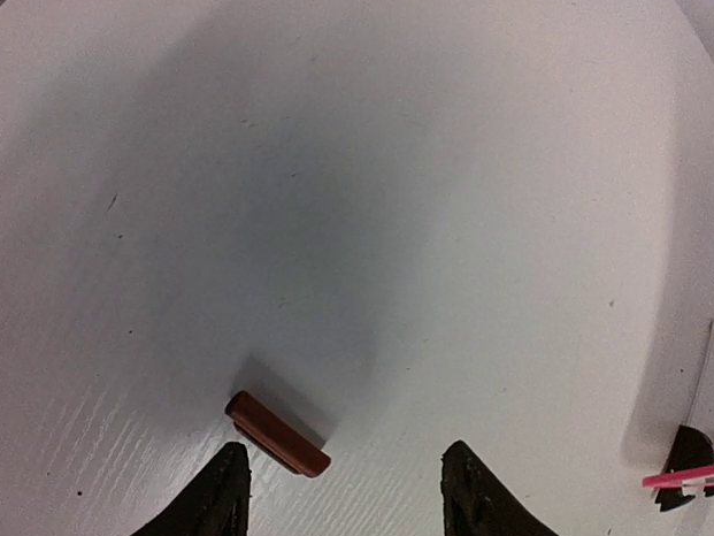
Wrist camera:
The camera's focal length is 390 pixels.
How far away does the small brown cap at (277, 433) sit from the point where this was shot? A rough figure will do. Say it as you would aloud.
thirteen centimetres
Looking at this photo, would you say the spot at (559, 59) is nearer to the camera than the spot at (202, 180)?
nope
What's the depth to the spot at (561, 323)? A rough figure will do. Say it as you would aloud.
eighteen centimetres
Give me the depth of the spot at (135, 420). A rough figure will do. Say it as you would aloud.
twelve centimetres
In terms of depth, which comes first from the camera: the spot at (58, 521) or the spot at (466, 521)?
the spot at (466, 521)
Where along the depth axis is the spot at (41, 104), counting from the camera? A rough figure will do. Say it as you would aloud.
eleven centimetres
